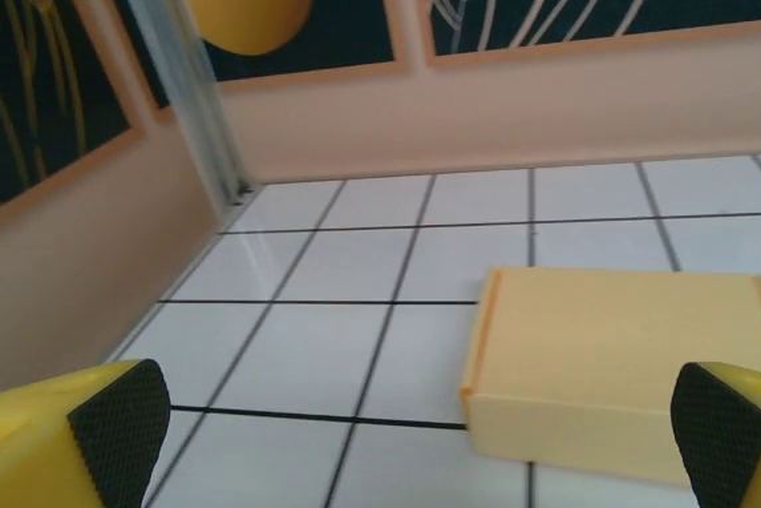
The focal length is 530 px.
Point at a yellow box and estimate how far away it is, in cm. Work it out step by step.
Pixel: (578, 354)
Edges: (629, 474), (637, 271)
Span in the image = sqrt((637 - 629)^2 + (474 - 271)^2) = 203 px
Physical span ≈ 10.9 cm
Distance from the camera = focal length * physical span / span in the image = 530 * 10.9 / 203 = 28.5 cm
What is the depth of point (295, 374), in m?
0.342
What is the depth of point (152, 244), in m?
0.522
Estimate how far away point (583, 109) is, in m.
0.530
